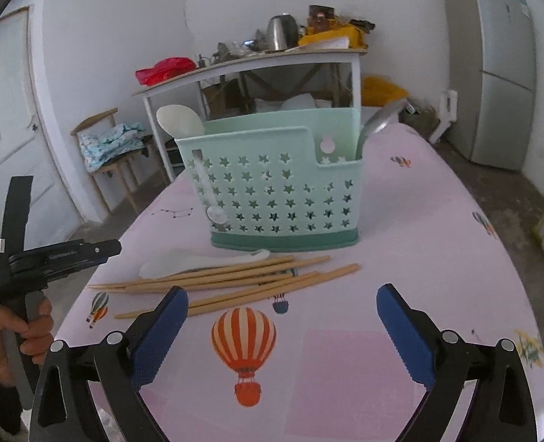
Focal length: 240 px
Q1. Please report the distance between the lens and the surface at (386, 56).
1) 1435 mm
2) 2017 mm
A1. 1

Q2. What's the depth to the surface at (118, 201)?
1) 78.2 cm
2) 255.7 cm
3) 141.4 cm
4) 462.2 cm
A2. 3

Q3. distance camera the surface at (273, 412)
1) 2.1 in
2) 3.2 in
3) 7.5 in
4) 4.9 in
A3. 4

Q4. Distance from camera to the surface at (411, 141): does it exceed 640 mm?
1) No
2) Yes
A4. 1

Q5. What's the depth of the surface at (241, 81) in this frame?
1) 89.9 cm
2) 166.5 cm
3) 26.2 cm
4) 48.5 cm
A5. 2

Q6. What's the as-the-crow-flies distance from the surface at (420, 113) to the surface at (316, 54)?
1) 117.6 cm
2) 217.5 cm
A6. 1

